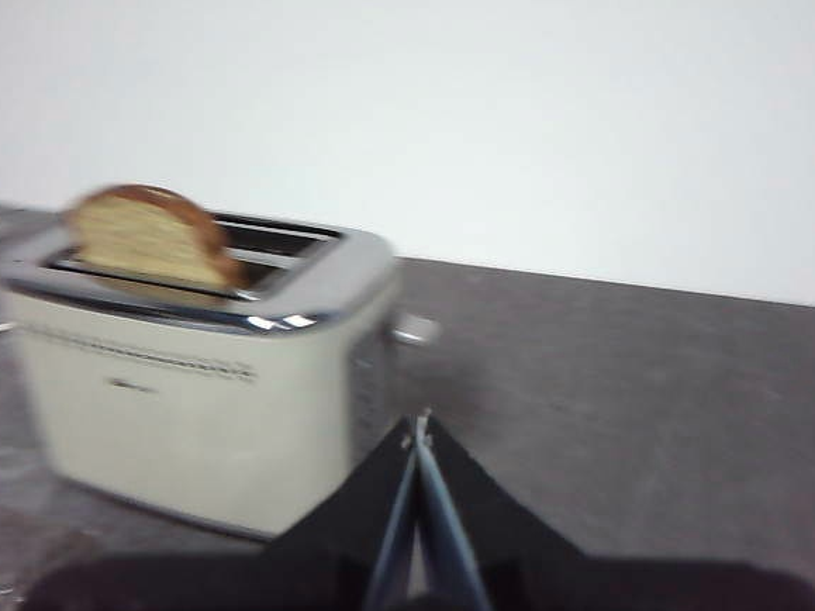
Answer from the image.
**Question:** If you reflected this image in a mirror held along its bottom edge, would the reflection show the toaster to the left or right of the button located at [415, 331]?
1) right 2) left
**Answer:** 2

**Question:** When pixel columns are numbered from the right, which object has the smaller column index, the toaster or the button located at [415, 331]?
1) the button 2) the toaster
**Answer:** 1

